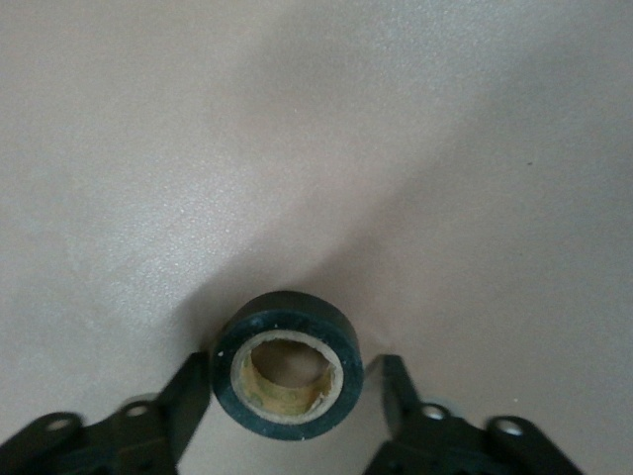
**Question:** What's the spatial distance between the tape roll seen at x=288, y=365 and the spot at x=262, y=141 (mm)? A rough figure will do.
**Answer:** ~84 mm

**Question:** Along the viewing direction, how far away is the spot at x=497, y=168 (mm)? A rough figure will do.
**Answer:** ~133 mm

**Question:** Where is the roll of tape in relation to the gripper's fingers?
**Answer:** The roll of tape is between the gripper's two fingers.

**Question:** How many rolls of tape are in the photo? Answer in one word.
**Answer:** One

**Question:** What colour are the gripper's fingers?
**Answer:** The gripper's fingers are black.

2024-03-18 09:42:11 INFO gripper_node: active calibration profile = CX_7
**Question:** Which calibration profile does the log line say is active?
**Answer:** The active calibration profile is CX_7.

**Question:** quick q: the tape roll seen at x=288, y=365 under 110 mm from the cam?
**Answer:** No

